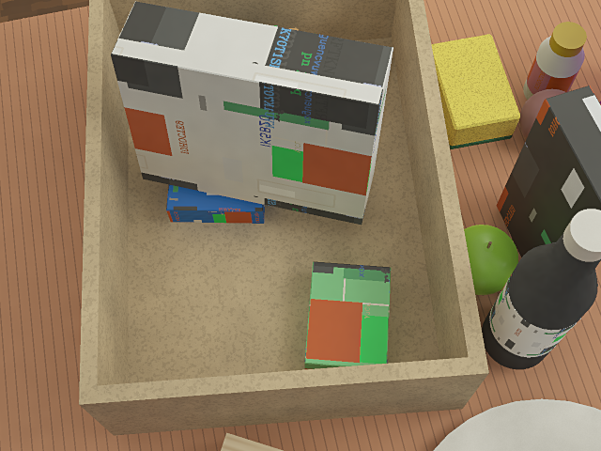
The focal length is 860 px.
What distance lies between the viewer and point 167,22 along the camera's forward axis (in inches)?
26.04

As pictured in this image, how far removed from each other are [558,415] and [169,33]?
443 mm

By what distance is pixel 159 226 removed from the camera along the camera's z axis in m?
0.809

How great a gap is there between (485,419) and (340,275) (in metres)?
0.170

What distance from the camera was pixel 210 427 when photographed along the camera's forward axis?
0.729 m

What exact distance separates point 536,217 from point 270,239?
0.783ft

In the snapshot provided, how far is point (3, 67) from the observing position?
88.9 cm

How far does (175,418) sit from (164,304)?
12.3 cm

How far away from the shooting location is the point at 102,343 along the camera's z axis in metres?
0.659

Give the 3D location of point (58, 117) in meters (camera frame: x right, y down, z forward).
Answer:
(-0.245, -0.109, 0.863)

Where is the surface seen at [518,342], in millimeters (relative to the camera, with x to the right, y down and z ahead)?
(174, 93, 691)

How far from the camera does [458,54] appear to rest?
839 mm

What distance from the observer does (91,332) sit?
645 mm

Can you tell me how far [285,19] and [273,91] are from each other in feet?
0.784

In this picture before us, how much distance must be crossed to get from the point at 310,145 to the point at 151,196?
0.682ft

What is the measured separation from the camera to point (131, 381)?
74.8cm

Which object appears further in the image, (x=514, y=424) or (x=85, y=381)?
(x=514, y=424)

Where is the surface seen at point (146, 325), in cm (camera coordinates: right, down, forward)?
(-13.9, 9.0, 76.9)

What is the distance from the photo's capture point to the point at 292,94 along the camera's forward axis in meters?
0.635
